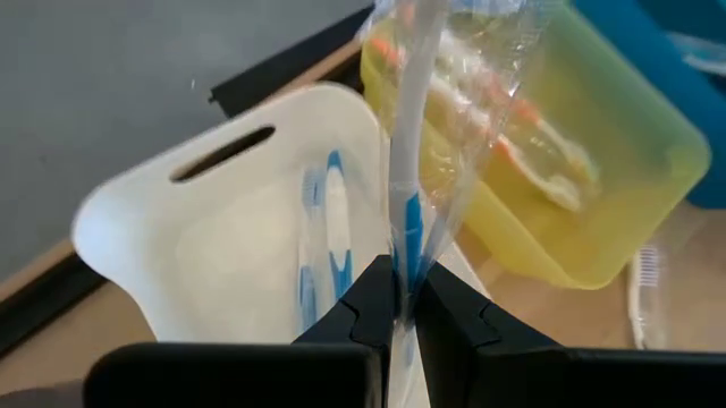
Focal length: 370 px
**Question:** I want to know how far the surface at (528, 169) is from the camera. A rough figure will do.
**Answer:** About 9 in.

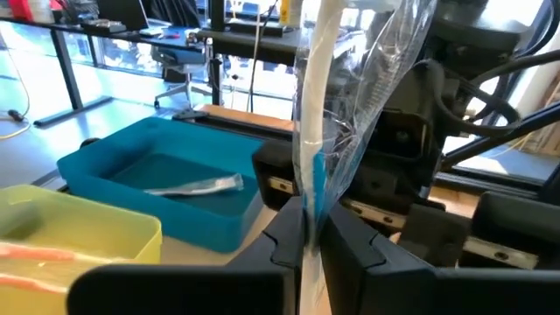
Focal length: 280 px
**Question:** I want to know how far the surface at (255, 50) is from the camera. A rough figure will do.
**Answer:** About 35 in.

